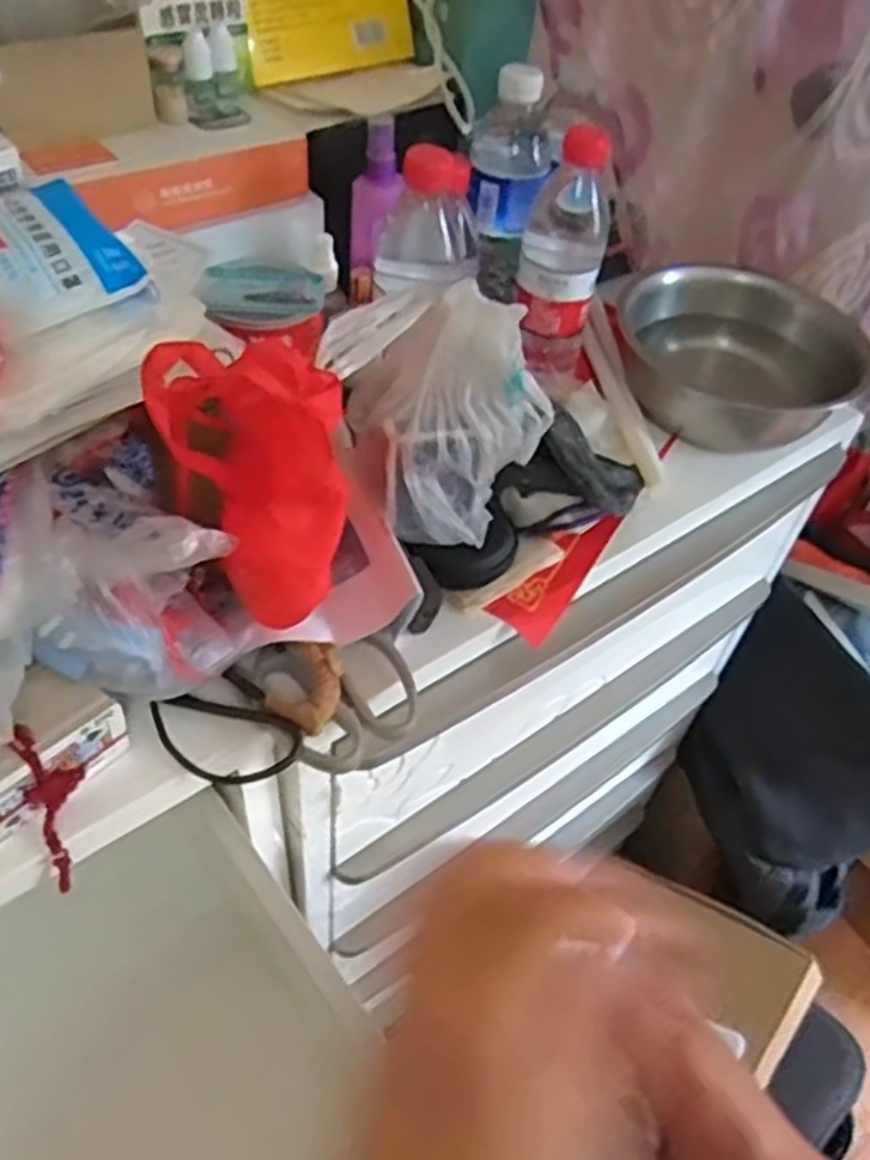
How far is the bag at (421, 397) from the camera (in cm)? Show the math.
Endpoints: (373, 301), (480, 548)
Physical size ≈ 16.2 cm
Size in the image = sqrt((480 - 373)^2 + (548 - 301)^2) = 269 px
Focal length ≈ 870 px
Depth = focal length * physical size / size in the image = 870 * 16.2 / 269 = 52.4 cm
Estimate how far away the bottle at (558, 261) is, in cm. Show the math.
Endpoints: (596, 125), (538, 382)
Physical size ≈ 20.2 cm
Size in the image = sqrt((596 - 538)^2 + (382 - 125)^2) = 263 px
Depth = focal length * physical size / size in the image = 870 * 20.2 / 263 = 66.8 cm
